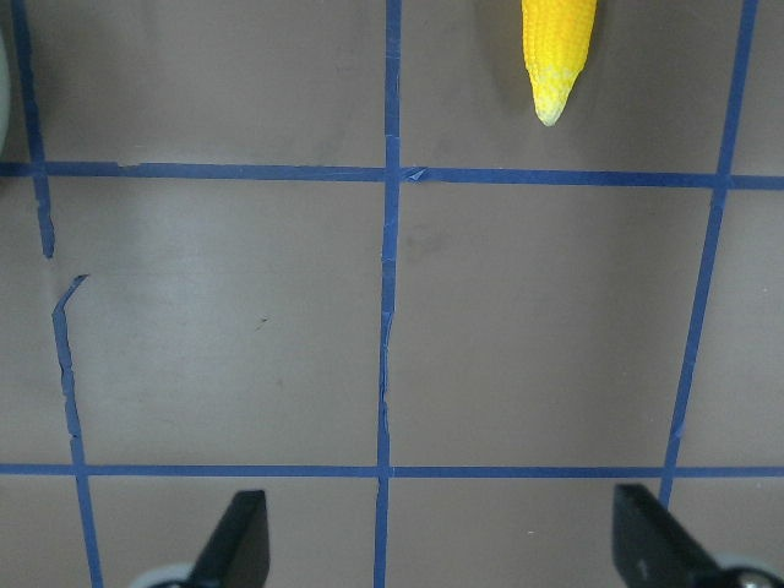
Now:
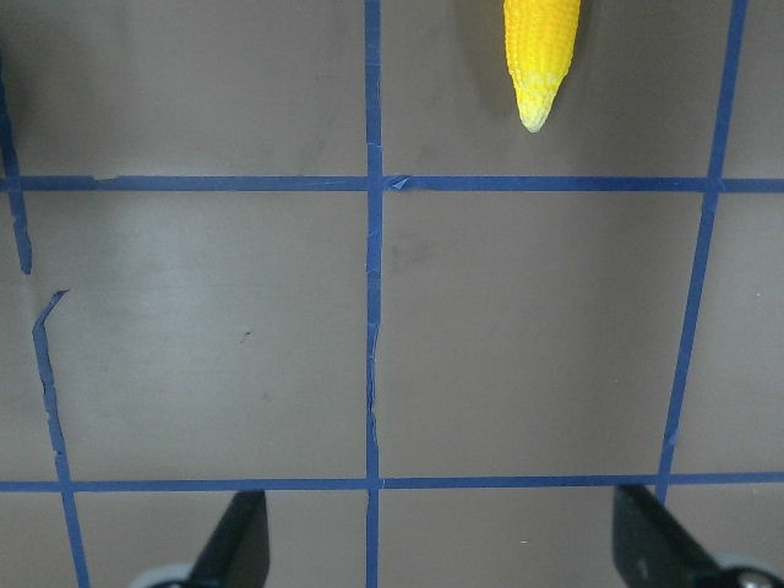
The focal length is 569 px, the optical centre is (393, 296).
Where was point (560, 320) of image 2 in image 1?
[570, 312]
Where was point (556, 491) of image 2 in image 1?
[564, 483]
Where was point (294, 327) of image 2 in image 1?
[310, 315]
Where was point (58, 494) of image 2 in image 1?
[72, 477]
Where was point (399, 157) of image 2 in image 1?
[417, 149]
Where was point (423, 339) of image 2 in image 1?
[435, 329]
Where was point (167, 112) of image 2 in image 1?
[191, 101]
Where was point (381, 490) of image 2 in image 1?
[391, 478]
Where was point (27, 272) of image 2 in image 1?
[49, 256]
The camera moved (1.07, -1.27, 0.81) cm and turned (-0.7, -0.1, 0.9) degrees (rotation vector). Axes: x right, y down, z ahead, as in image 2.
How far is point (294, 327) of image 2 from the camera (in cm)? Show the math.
Same point in image 1: (310, 315)
Lens distortion: small
Without the rotation = (310, 315) rotated by (0.7, 0.1, -0.9) degrees = (311, 309)
Shift in y = 309 − 327 = -18 px
Pixels from centre = 309 − 296 = 13 px
Depth = (focal length × move down − pixels from centre × move ahead) ÷ shift = (569 × (-1.27) − 13 × 0.81) ÷ (-18) = (-722.63 − 10.53) ÷ (-18) = -733.16 ÷ (-18) = 40.7 cm
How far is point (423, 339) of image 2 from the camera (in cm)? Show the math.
Same point in image 1: (435, 329)
Lens distortion: small
Without the rotation = (435, 329) rotated by (0.7, 0.1, -0.9) degrees = (436, 321)
Shift in y = 321 − 339 = -18 px
Pixels from centre = 321 − 296 = 25 px
Depth = (focal length × move down − pixels from centre × move ahead) ÷ shift = (569 × (-1.27) − 25 × 0.81) ÷ (-18) = (-722.63 − 20.25) ÷ (-18) = -742.88 ÷ (-18) = 41.3 cm
